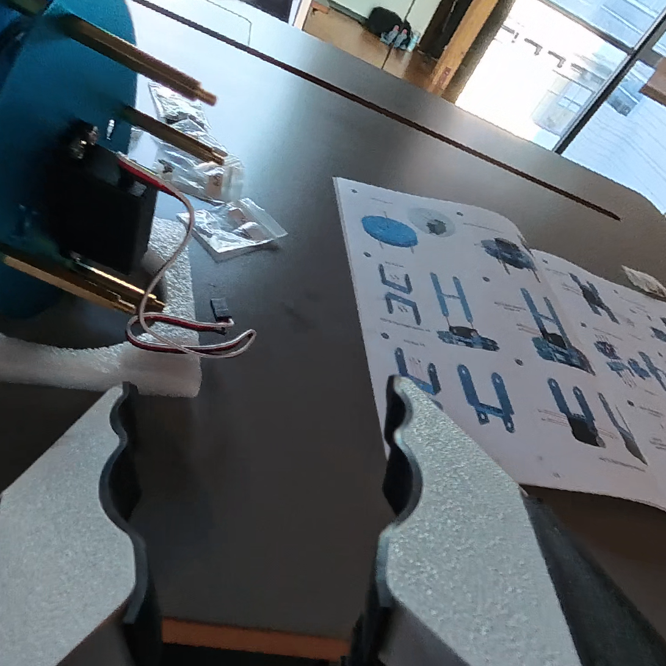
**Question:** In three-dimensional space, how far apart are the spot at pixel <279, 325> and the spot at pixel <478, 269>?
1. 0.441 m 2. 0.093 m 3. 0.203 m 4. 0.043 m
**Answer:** 3.

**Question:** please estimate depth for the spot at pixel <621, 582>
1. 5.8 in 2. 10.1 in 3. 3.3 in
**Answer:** 2.

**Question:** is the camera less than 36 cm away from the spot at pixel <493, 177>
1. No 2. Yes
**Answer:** 1.

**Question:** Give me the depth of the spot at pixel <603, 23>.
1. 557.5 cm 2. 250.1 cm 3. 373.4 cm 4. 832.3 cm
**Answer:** 3.

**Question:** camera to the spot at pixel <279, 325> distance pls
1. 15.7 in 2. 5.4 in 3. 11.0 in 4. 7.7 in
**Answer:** 3.

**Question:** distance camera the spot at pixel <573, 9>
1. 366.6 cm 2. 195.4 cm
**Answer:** 1.

